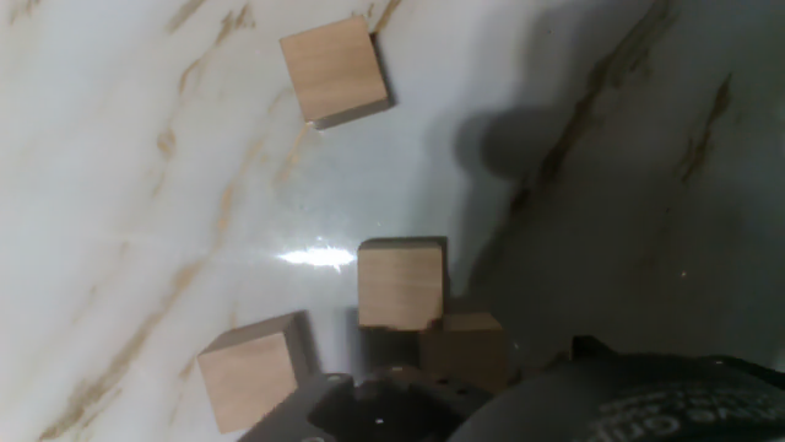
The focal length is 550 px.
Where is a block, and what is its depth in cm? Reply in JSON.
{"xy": [328, 53], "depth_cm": 18.8}
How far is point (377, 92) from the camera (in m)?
0.19
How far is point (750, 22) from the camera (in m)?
0.22
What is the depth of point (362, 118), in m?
0.22
